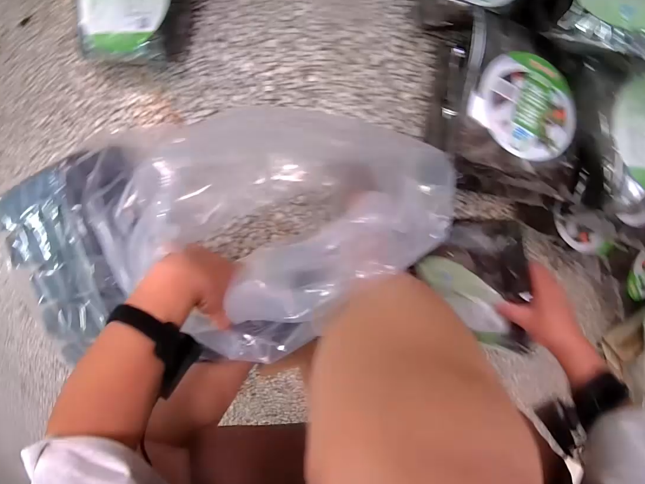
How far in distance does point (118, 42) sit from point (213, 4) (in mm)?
148

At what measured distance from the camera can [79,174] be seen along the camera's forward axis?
371mm

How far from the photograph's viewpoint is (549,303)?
36.0cm

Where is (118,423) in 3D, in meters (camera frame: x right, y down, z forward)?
(-0.163, 0.134, 0.221)

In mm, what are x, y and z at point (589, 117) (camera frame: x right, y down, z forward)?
(323, -163, 340)

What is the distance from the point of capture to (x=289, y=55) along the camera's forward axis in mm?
465

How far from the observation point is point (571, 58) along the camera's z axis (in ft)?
1.147

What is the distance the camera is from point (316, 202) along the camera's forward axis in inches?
21.73

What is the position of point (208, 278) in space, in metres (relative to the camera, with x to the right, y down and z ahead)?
(-0.122, 0.037, 0.370)

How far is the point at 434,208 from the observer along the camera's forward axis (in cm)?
34.3

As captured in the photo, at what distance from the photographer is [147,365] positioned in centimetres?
25.9

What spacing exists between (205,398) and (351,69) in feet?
1.584

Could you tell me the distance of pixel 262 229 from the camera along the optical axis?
1.877 ft

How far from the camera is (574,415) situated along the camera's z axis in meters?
0.307
